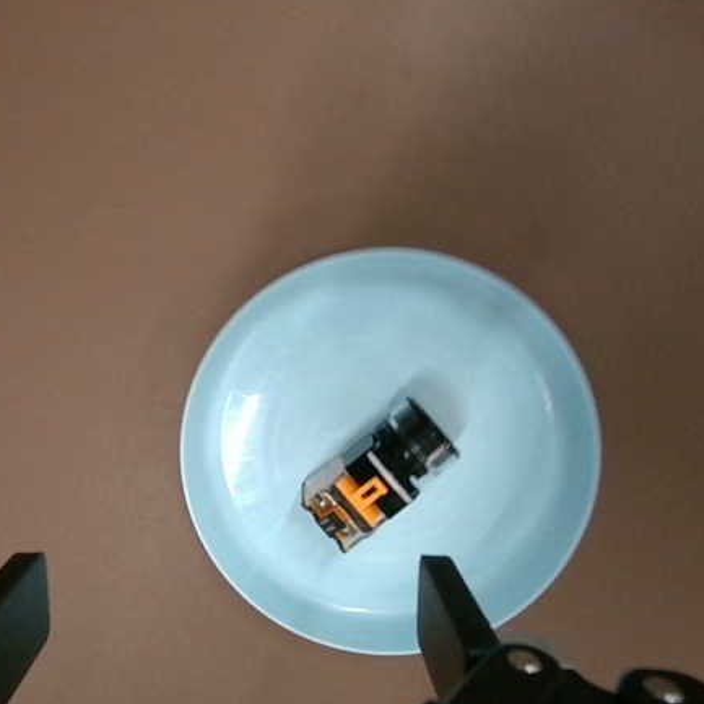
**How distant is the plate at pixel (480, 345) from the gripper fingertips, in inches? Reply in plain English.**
It measures 6.7 inches.

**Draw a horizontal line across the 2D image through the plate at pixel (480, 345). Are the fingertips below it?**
Yes.

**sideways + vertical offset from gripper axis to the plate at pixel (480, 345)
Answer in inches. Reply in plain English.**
It's 4.0 inches right and 2.1 inches up.

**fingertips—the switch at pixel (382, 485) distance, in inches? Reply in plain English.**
About 4.5 inches.

